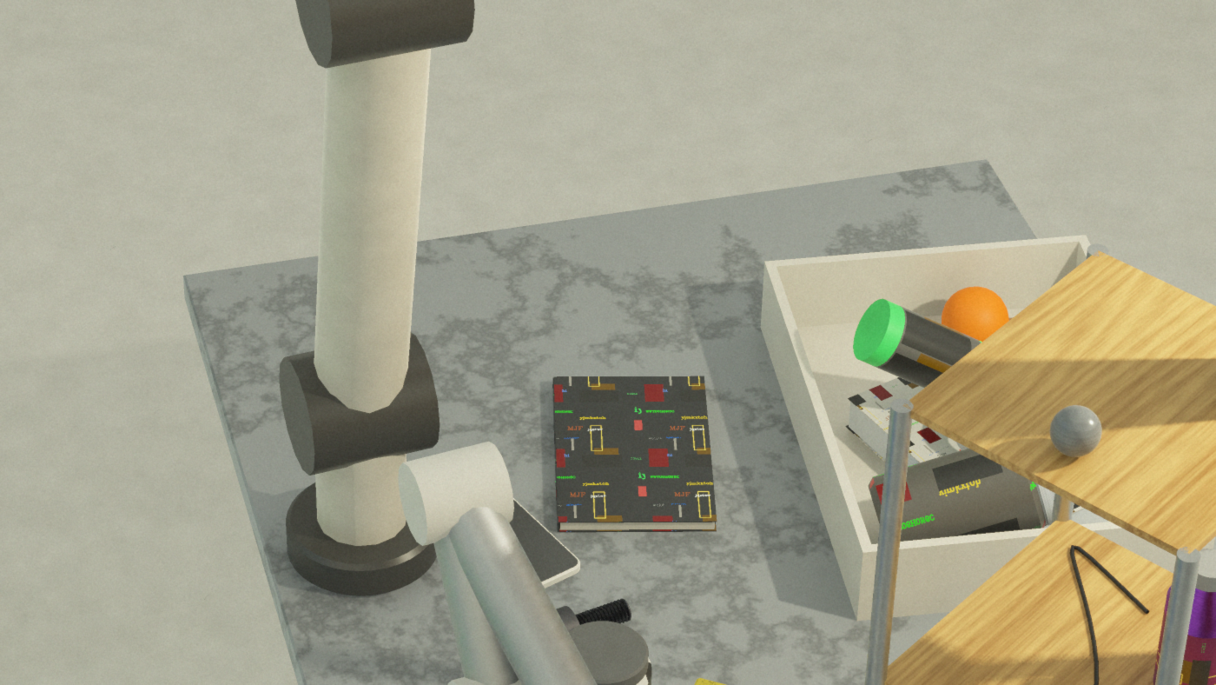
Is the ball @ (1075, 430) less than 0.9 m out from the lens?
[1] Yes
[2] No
2
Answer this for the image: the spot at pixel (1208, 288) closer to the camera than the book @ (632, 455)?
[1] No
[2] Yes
1
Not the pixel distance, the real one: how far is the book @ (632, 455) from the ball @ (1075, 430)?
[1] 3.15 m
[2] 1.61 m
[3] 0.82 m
3
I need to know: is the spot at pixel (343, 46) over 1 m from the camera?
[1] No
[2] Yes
2
